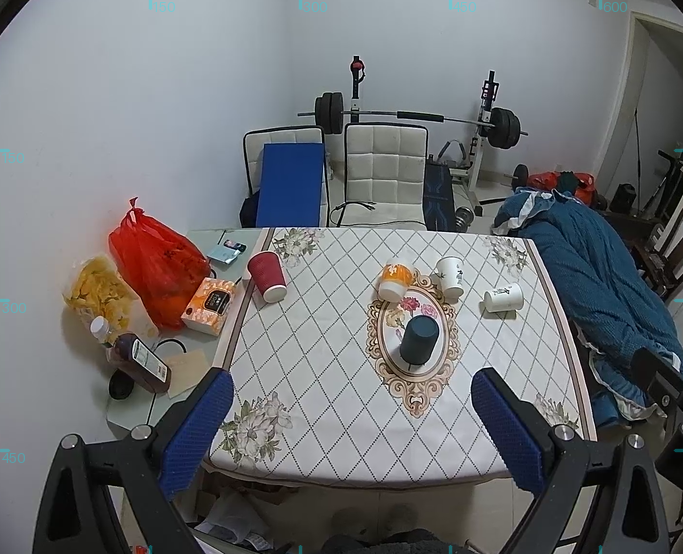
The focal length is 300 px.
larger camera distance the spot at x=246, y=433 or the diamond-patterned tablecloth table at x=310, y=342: the diamond-patterned tablecloth table at x=310, y=342
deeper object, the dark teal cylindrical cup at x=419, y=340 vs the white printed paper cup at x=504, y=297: the white printed paper cup
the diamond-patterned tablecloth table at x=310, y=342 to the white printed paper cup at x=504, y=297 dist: 46 centimetres
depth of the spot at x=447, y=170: 212 centimetres
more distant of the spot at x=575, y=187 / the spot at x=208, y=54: the spot at x=575, y=187
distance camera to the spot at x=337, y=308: 70 centimetres
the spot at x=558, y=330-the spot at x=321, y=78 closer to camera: the spot at x=558, y=330
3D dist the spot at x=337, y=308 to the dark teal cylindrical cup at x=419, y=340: 23 centimetres
